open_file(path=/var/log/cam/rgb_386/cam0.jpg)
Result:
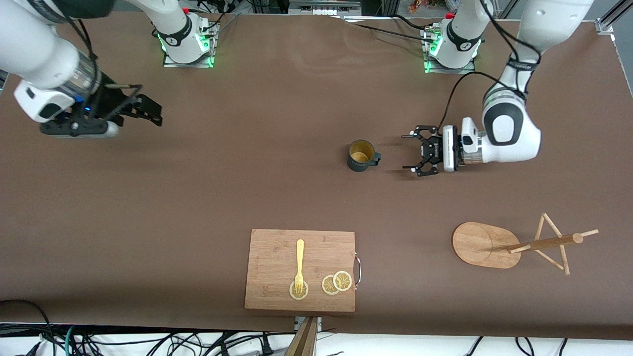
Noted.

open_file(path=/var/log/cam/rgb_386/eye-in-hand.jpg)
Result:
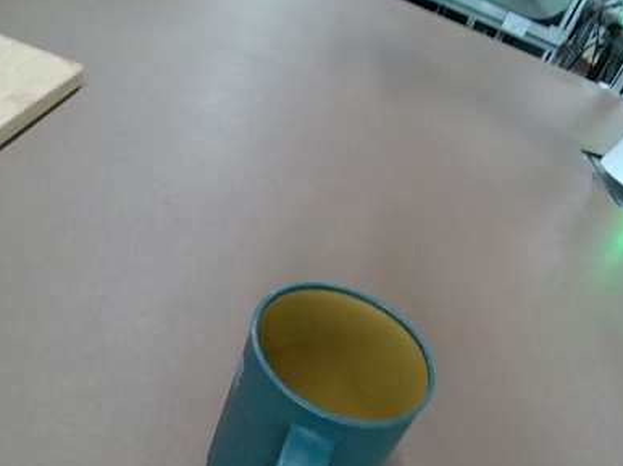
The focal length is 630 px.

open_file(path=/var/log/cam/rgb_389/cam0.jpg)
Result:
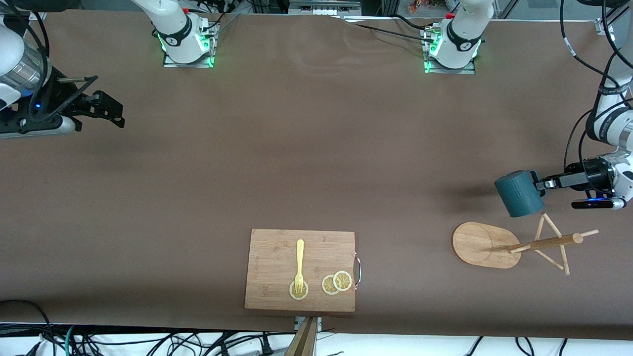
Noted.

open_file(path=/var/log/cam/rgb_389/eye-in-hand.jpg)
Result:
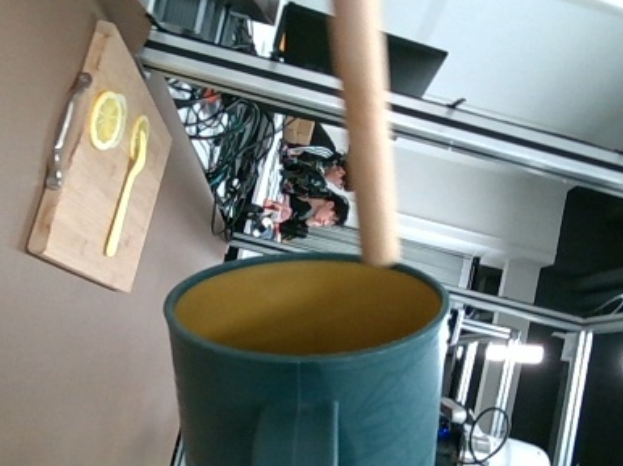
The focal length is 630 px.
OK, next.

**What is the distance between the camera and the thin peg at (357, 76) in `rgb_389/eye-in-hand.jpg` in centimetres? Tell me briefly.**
Close to 13 centimetres.

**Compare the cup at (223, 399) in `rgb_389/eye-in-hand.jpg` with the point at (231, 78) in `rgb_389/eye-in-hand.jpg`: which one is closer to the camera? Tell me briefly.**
Should be the cup at (223, 399) in `rgb_389/eye-in-hand.jpg`.

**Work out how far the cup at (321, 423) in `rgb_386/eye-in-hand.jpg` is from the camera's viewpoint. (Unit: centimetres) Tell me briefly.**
Close to 22 centimetres.

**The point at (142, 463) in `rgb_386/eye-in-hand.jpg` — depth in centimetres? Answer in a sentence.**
It's about 29 centimetres away.

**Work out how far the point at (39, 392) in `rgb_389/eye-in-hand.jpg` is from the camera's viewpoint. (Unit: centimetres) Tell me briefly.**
Roughly 69 centimetres.

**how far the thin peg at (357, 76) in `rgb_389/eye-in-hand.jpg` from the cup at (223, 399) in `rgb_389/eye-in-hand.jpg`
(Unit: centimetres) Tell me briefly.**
Around 8 centimetres.

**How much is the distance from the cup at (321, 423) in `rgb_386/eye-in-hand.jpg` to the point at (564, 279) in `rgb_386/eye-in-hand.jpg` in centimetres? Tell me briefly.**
Close to 44 centimetres.

